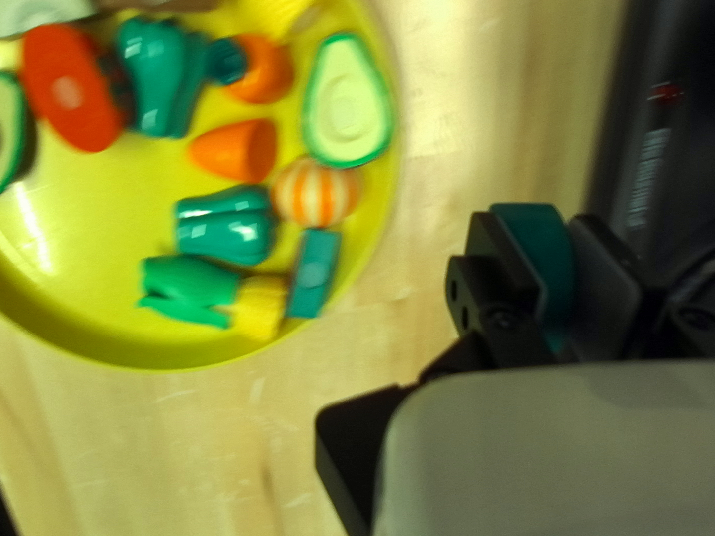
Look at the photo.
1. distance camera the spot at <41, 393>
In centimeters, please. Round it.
It's roughly 33 centimeters from the lens.
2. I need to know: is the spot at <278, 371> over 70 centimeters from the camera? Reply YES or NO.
NO.
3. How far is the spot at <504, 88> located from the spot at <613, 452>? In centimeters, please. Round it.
Close to 29 centimeters.
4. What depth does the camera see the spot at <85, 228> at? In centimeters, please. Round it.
It's 29 centimeters away.
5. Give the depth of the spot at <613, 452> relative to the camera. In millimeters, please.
I'd estimate 68 millimeters.
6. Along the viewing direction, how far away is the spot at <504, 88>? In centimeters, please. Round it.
About 32 centimeters from the camera.
